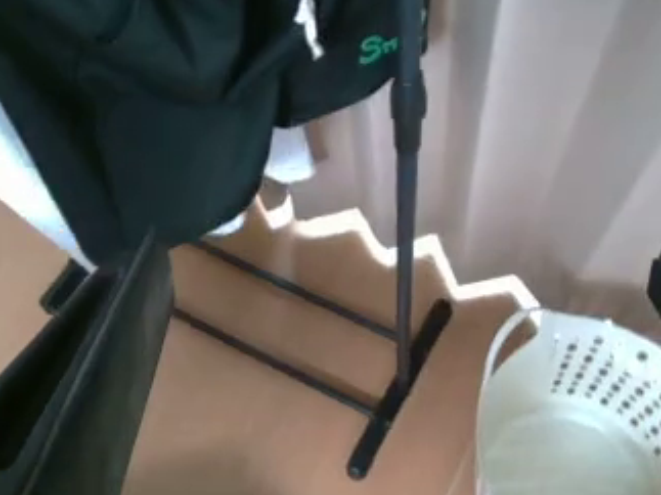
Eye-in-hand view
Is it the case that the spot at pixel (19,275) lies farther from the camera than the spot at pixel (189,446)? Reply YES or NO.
YES
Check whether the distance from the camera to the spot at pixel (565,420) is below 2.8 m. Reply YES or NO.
YES
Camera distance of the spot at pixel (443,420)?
1.24 m
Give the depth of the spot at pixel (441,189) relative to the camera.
1.20 m
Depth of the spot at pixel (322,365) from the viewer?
1.32 m
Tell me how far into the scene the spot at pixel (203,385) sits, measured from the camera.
1.32 m
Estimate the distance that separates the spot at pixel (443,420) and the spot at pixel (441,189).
0.44 m
